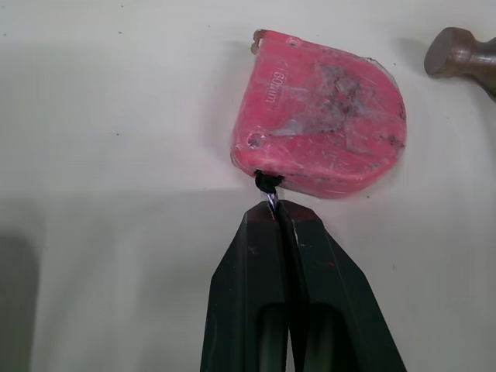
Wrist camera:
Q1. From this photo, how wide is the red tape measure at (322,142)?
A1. Roughly 2.1 in.

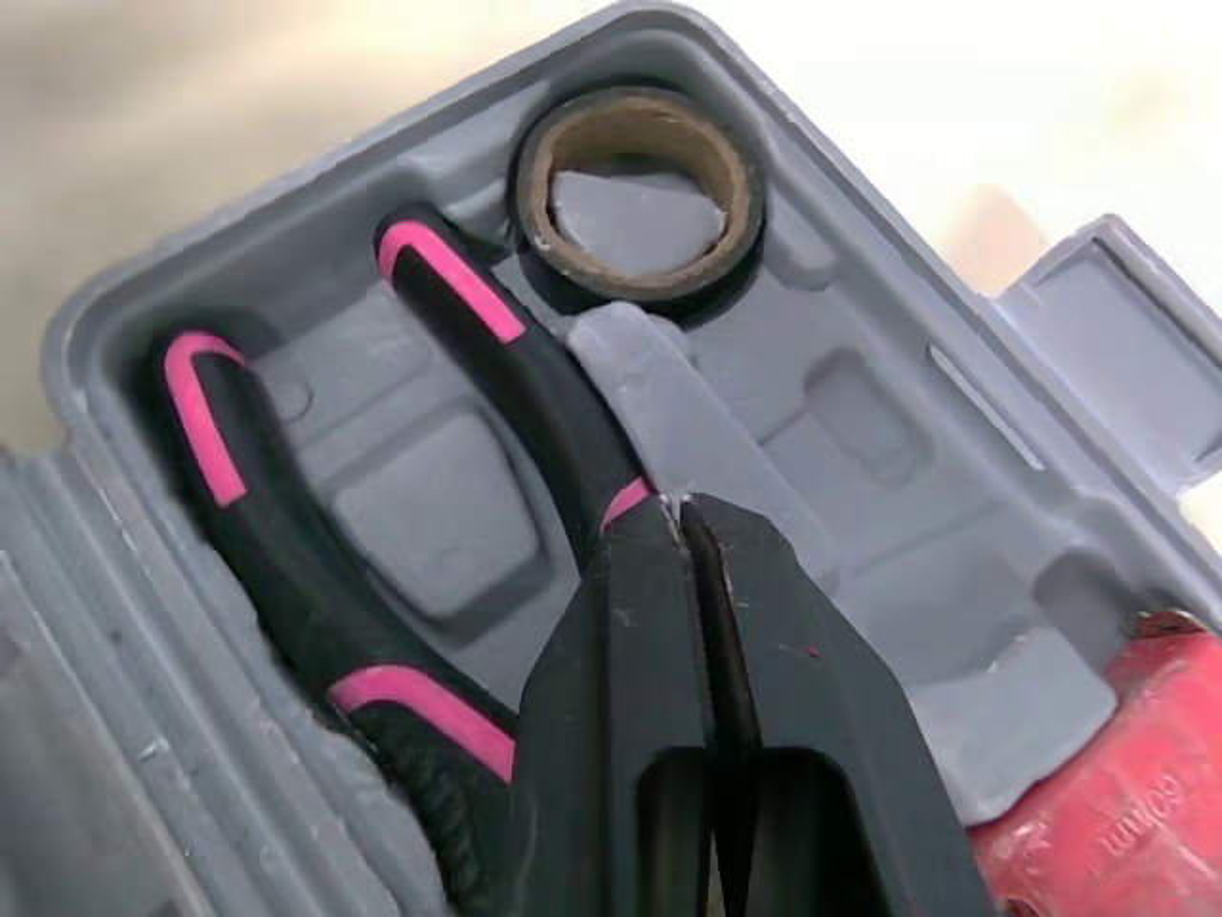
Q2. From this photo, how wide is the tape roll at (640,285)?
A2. Roughly 1.5 in.

